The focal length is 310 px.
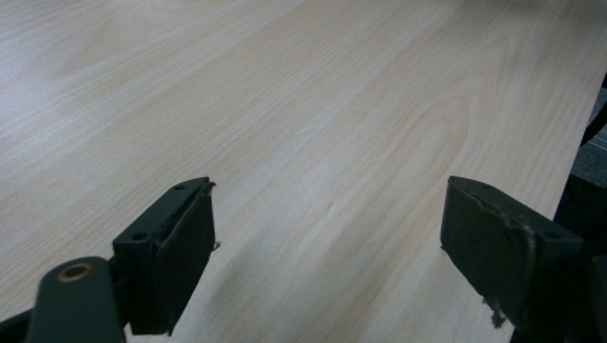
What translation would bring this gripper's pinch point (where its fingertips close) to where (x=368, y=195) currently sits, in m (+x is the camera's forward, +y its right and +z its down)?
(0.026, 0.020, 0.003)

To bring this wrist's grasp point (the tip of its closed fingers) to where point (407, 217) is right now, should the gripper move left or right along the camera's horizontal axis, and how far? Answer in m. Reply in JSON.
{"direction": "right", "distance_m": 0.035}

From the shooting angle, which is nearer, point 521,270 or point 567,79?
point 521,270

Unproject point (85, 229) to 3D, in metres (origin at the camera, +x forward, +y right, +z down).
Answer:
(0.122, -0.087, 0.023)

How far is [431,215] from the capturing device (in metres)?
0.14

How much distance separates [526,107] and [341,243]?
0.465 ft

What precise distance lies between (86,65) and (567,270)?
0.22m

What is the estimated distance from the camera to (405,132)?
16.2 centimetres

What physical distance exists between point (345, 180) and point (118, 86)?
13.2 centimetres

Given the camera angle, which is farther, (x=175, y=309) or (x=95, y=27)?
(x=95, y=27)

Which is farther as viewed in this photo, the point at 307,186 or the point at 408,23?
the point at 408,23

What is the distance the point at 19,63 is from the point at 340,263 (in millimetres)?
204

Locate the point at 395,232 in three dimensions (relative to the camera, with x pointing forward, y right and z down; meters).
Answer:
(0.130, 0.039, 0.025)

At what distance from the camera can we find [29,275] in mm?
112

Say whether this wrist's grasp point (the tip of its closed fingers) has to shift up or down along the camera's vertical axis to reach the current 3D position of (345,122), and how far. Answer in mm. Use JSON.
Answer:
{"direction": "up", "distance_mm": 33}

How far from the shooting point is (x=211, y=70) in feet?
0.58

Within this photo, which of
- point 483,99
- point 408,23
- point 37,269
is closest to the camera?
point 37,269

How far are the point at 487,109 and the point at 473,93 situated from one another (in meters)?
0.01

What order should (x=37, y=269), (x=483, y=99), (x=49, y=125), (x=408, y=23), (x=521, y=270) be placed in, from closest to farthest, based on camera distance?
(x=521, y=270) → (x=37, y=269) → (x=49, y=125) → (x=483, y=99) → (x=408, y=23)

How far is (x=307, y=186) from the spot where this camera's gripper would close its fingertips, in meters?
0.03

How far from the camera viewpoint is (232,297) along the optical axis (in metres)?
0.11

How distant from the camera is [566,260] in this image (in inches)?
2.39

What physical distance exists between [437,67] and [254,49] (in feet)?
0.38

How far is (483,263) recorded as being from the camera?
77mm

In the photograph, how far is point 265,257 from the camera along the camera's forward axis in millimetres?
121

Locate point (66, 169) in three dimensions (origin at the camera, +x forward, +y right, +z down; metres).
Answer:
(0.137, -0.105, -0.001)

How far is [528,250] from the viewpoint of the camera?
6.3cm
